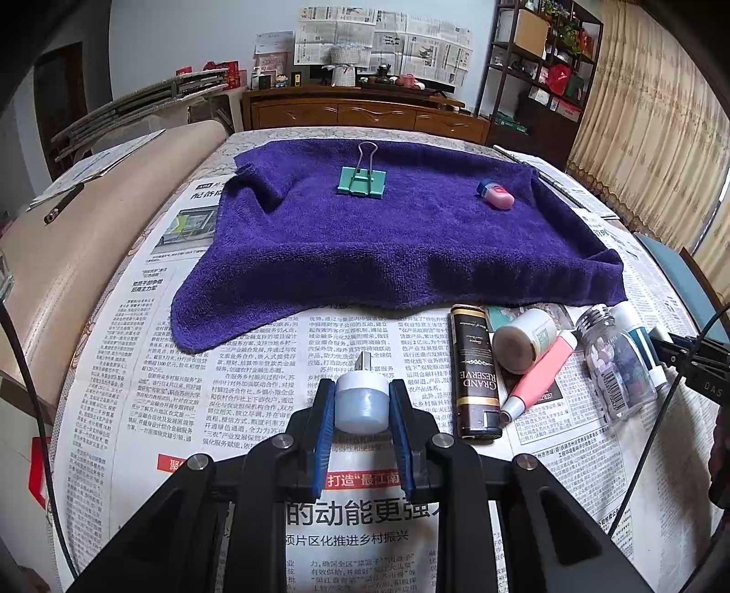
Question: How far away does point (423,411) sit from the point where this was shot in inches?
Answer: 3.6

Question: In terms of depth, which comes first from the camera: point (378,126) or point (320,367)?
Answer: point (320,367)

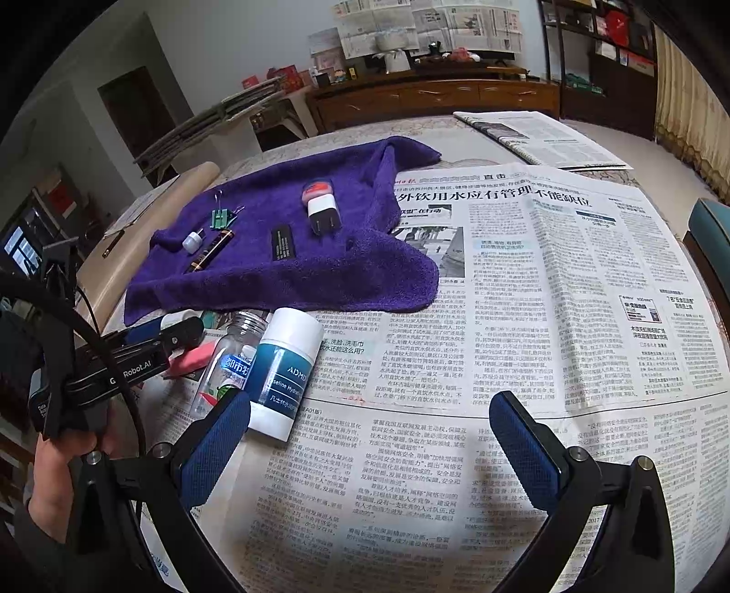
Question: How far away does point (502,370) sit from the point where this was shot in inches?
Answer: 5.7

Question: In terms of depth, which comes first from the camera: point (514,145) or point (329,78)?
Answer: point (514,145)

